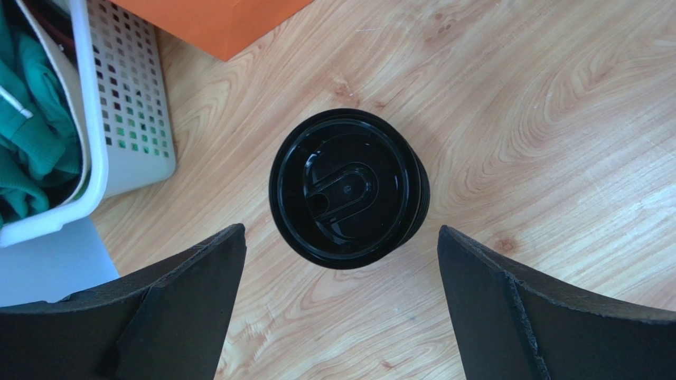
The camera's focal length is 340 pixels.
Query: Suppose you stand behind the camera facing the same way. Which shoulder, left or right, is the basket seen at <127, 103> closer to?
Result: left
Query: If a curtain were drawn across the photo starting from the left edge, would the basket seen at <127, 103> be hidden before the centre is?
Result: yes
